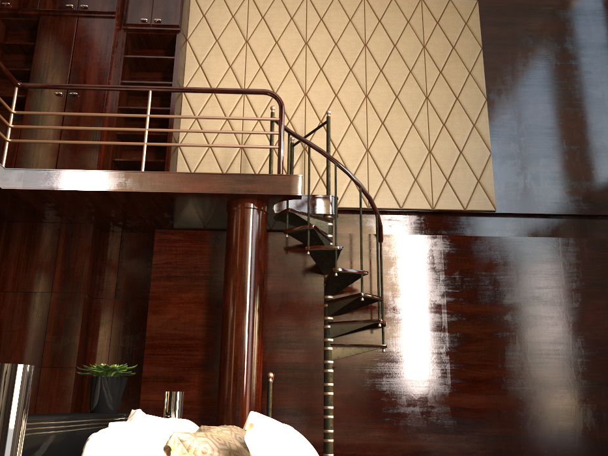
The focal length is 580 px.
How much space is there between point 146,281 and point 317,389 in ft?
6.03

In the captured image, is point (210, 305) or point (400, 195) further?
point (400, 195)

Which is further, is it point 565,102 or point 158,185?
point 565,102

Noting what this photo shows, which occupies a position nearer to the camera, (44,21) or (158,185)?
(158,185)

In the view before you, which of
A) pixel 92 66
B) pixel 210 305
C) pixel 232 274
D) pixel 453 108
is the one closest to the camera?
pixel 232 274

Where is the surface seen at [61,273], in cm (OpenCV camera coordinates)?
(-204, 39, 488)

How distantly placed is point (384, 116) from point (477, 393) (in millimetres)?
2746

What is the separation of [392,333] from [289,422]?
1035 mm

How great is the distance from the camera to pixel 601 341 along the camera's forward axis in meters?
4.51

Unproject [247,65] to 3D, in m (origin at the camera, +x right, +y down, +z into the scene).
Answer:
(-0.57, -1.63, 5.81)

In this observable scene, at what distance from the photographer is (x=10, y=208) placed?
15.3ft

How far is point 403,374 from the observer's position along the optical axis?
4.39 m

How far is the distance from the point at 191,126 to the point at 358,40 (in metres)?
1.92

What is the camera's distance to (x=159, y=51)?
19.2 feet

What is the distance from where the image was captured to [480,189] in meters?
5.47

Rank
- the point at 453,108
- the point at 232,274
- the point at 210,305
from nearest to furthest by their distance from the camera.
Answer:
the point at 232,274 → the point at 210,305 → the point at 453,108

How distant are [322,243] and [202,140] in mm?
1803

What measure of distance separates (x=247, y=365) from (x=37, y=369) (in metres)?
1.86

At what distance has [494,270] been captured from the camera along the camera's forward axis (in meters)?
4.66

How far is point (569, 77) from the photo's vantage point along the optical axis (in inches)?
232

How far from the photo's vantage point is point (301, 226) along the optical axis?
14.2 ft

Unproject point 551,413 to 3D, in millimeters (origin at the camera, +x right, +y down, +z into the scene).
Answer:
(1874, 1403, 4339)

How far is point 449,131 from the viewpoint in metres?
5.65
